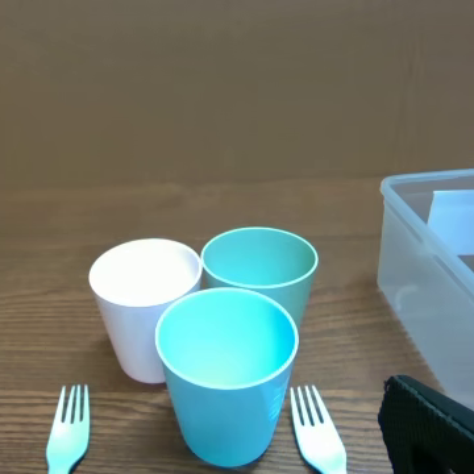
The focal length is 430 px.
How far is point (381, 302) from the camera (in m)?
0.37
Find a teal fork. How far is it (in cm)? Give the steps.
Pixel: (70, 429)
Endpoints: (53, 426), (89, 435)
Apparent size = sqrt((89 - 53)^2 + (435 - 426)^2) = 37 px
True size ≈ 2.5 cm
Distance from the camera = focal length * true size / apparent size = 430 * 2.5 / 37 = 29.1 cm
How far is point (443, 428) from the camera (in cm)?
7.4
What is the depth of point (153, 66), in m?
0.54
